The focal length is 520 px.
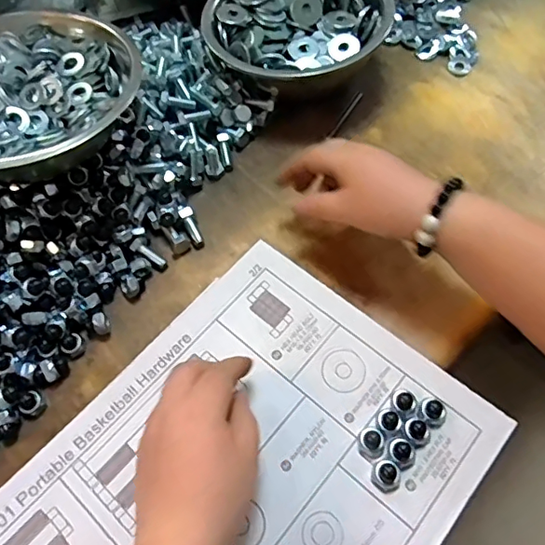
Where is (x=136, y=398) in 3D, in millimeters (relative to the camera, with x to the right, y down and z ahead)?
(-96, 88, 368)

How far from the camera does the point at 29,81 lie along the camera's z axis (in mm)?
407

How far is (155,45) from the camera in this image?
517 mm

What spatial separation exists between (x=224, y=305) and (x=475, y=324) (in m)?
0.184

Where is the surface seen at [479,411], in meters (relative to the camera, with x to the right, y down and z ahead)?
(0.137, 0.092, 0.357)

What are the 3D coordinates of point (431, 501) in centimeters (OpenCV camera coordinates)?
(9.8, 14.2, 33.4)

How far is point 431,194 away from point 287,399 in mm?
168

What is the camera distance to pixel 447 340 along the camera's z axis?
0.390 metres

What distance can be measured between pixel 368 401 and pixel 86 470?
0.193m

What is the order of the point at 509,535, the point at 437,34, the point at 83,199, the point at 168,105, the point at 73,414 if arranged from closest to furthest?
1. the point at 73,414
2. the point at 83,199
3. the point at 168,105
4. the point at 437,34
5. the point at 509,535

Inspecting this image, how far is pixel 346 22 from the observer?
500 millimetres

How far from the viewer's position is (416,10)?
0.573 meters

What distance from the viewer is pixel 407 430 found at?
13.61 inches

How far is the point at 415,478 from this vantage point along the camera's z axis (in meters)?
0.340

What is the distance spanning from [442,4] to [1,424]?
592 millimetres

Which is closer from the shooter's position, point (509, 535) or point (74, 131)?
point (74, 131)

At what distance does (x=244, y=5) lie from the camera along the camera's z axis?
0.490 m

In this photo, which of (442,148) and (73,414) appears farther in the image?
(442,148)

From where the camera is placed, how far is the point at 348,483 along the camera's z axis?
1.116ft

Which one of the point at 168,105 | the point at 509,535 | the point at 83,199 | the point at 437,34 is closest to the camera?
the point at 83,199

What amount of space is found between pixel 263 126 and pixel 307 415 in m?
0.273

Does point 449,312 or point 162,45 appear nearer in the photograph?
point 449,312

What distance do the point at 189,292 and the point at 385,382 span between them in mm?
163
